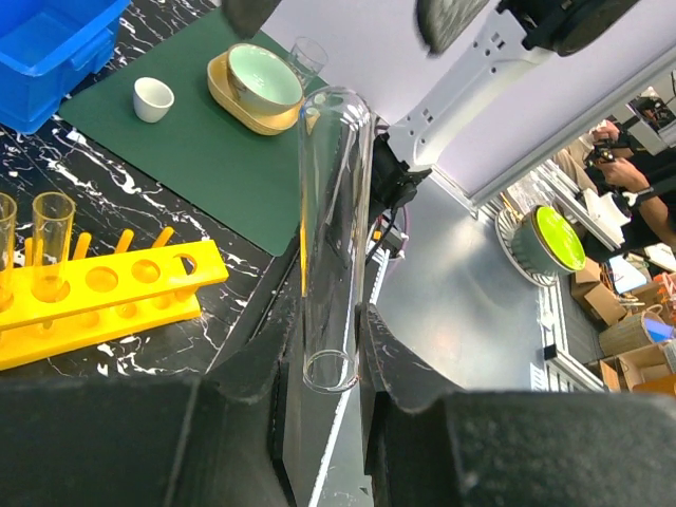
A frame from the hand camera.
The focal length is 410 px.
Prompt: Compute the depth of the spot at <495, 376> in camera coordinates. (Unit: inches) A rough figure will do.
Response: 26 in

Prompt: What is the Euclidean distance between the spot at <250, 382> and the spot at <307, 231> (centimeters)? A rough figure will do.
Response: 5 cm

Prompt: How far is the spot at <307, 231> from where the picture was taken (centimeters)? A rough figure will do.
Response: 12 cm

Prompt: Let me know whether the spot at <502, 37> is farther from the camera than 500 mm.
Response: no

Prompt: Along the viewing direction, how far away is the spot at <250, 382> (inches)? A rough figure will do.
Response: 3 in

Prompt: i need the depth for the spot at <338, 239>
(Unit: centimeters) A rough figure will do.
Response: 11 cm

